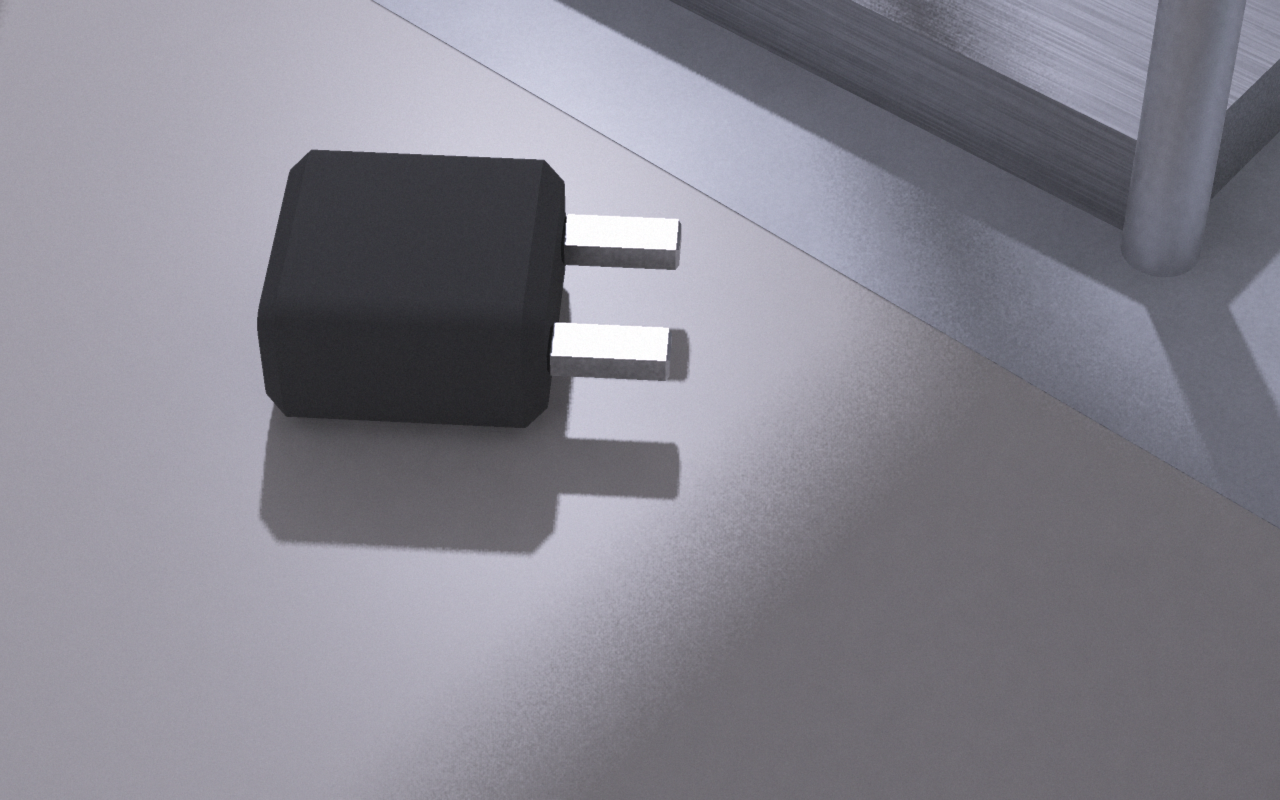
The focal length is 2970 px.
### Please tell me the depth of point (522, 276) as seen from the camera.
Around 15.8 inches.

### Check whether point (623, 743) lies at a greater depth than point (1070, 282).
No.

### If you measured straight from the plug at (442, 290) to point (621, 704) with a ruler, what would you get?
Around 2.5 inches.

### how far away is point (746, 732) from point (623, 743)
Around 0.6 inches.

### distance point (1070, 282) and point (522, 276)
Around 3.3 inches.

### At what distance from the camera does the plug at (442, 290) appear?
Around 15.7 inches.

### What depth would a depth sensor at the camera report for point (393, 286)?
Around 15.8 inches.

